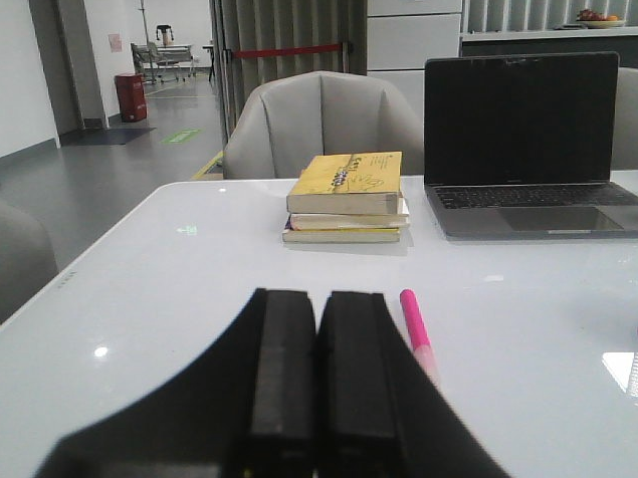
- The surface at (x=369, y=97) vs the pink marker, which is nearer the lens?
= pink marker
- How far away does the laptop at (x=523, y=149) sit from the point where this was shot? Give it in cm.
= 80.7
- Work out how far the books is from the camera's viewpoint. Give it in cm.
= 63.1
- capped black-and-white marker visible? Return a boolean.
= False
